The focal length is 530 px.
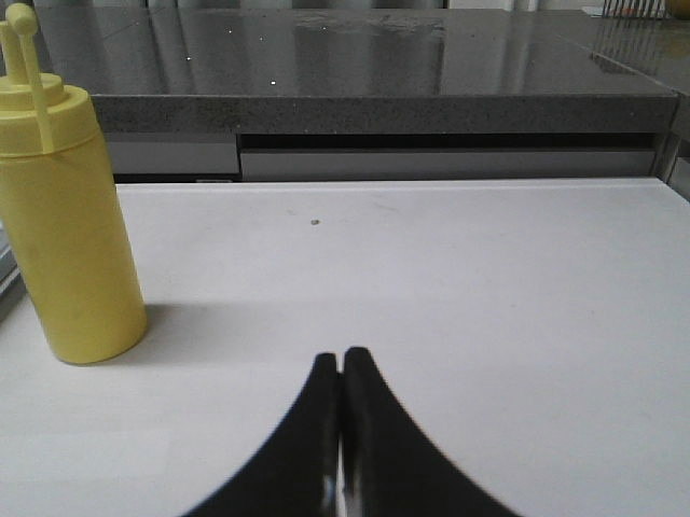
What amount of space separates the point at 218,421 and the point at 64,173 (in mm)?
157

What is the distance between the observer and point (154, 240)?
0.476m

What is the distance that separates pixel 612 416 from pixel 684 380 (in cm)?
6.3

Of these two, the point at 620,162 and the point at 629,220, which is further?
the point at 620,162

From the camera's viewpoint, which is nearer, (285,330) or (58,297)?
(58,297)

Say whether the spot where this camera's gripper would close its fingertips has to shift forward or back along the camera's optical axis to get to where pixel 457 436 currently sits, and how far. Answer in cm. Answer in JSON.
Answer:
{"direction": "forward", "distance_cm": 17.7}

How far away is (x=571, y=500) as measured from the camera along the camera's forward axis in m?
0.261

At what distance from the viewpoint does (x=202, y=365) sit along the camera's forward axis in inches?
13.41

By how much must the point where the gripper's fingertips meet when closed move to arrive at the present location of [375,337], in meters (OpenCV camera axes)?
(0.020, 0.031, 0.247)

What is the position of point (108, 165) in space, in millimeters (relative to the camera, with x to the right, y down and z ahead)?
(-131, -46, 300)

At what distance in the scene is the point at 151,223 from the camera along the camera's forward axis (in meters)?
0.502

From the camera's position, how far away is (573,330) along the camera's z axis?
1.215 ft

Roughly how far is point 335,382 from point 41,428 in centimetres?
27.1

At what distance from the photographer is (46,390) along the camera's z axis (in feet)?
1.053

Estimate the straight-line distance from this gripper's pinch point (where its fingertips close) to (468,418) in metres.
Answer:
0.210

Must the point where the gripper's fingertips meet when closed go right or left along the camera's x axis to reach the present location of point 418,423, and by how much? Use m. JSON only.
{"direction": "right", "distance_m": 0.041}

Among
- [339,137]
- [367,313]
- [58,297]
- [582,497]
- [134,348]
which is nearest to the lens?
[582,497]

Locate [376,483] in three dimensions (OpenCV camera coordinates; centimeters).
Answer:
(0.4, 3.0, 6.8)

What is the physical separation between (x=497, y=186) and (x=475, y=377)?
0.294 metres

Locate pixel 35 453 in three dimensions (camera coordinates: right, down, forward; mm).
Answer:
(-162, 110, 283)

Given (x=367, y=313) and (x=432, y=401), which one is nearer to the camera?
(x=432, y=401)

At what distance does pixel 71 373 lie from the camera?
33.3 cm

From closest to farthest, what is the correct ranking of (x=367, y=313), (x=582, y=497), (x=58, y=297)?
(x=582, y=497), (x=58, y=297), (x=367, y=313)

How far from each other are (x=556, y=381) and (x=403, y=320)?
0.348ft

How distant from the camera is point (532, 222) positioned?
50.5 cm

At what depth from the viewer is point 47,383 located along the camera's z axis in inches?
12.84

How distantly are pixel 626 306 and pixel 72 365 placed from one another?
0.385m
